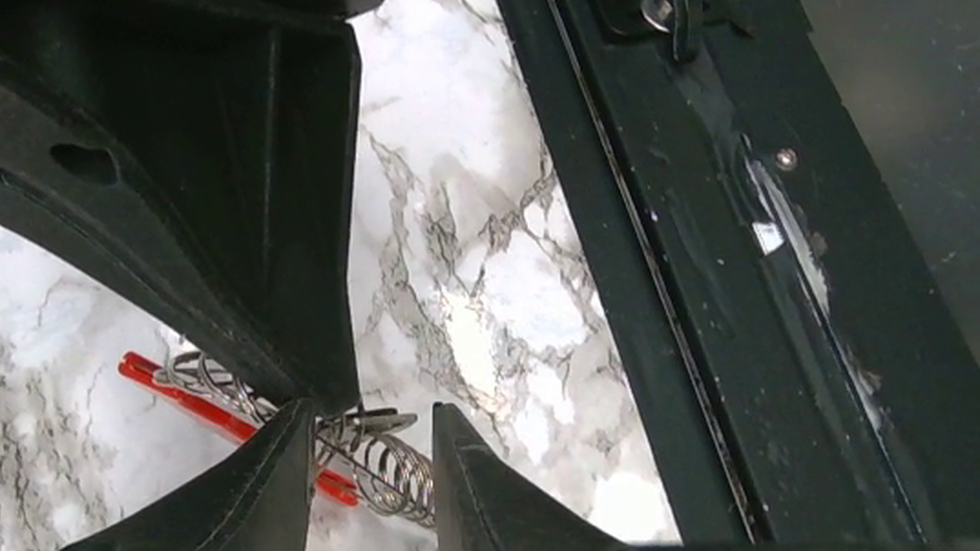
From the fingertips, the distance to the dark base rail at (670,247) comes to 9 in.
